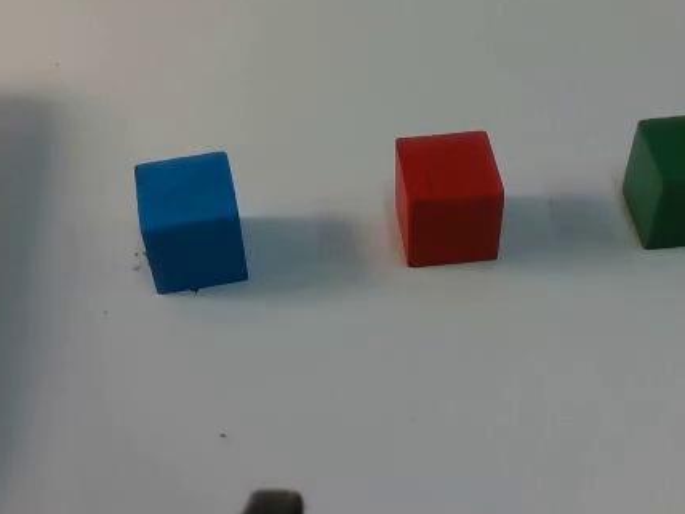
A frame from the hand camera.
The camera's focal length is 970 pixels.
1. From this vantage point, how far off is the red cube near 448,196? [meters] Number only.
0.493
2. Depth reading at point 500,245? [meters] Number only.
0.537
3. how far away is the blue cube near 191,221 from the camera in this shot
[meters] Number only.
0.487
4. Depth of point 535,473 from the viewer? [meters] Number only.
0.439
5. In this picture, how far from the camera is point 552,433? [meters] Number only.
0.453
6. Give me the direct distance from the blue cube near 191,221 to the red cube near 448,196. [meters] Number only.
0.130
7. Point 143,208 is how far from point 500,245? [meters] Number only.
0.193
